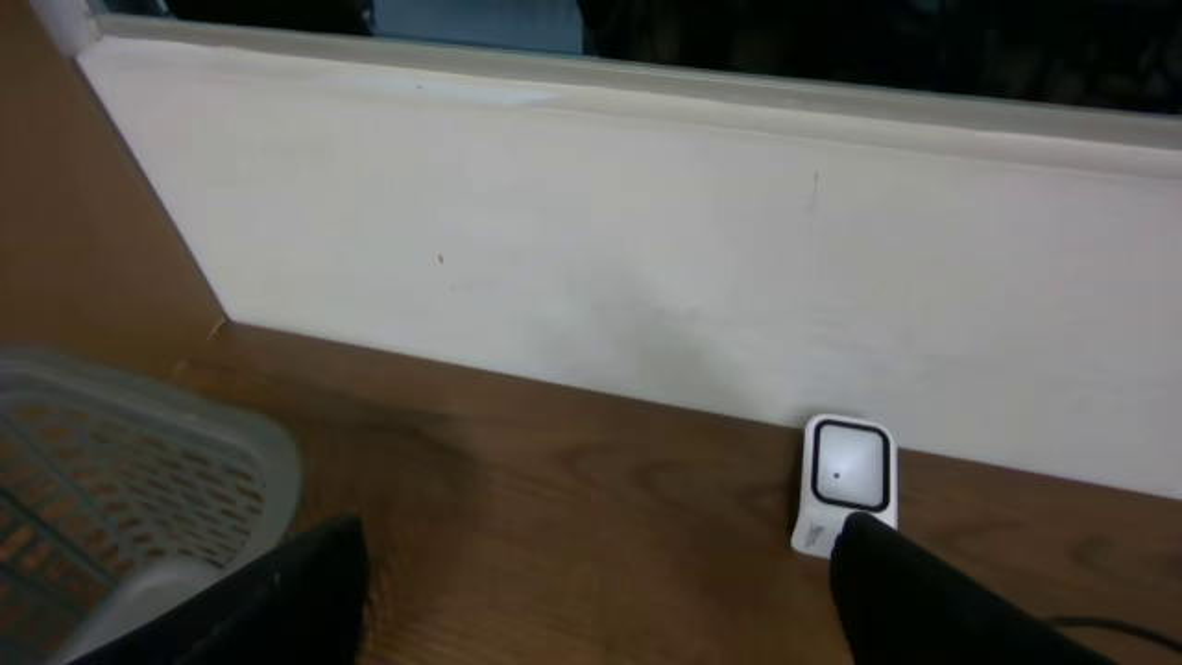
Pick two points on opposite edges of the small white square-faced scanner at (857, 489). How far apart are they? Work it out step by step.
Physical size ≈ 8.6 cm
Opposite edges: (803, 482), (896, 494)
Size in pixels = √((896 - 803)² + (494 - 482)²) = 94 px
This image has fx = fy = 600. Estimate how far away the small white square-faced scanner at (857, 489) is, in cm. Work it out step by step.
Depth = focal length · physical size / size in pixels = 600 · 8.6 / 94 = 54.9 cm
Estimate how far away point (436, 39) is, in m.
0.55
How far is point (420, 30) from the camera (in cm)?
54.4
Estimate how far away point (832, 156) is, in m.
0.48
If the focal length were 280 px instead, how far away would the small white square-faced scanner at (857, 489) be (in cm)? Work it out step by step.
Depth = focal length · physical size / size in pixels = 280 · 8.6 / 94 = 25.6 cm
